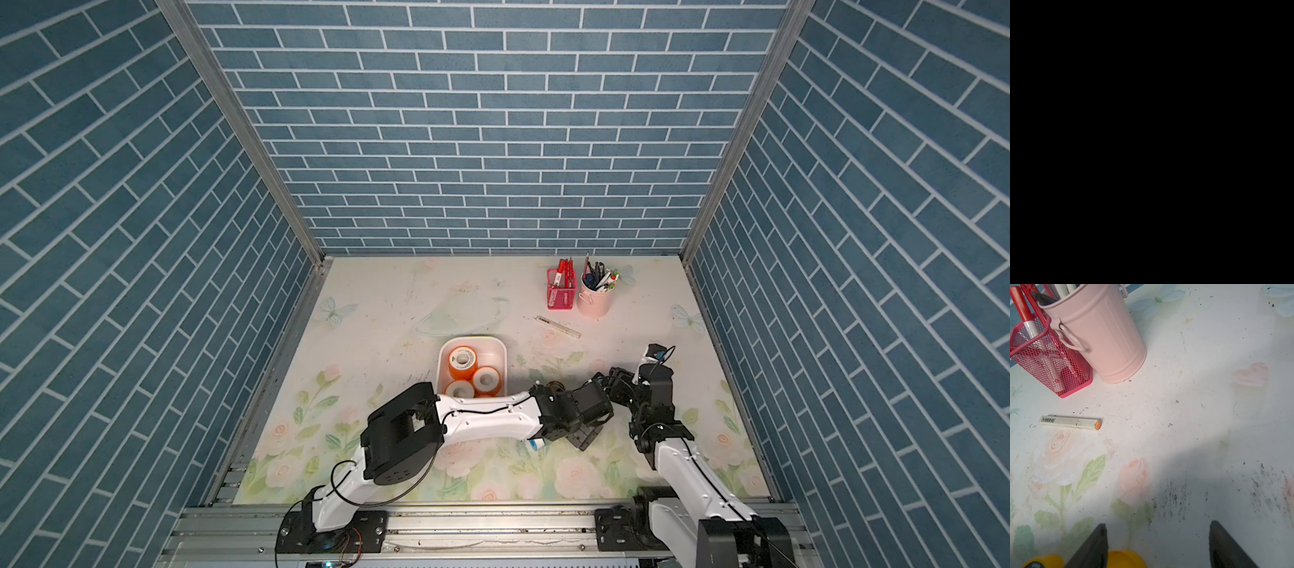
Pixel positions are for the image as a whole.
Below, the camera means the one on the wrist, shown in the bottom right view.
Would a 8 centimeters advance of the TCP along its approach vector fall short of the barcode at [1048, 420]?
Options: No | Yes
Yes

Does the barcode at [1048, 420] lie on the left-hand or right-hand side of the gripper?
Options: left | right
left

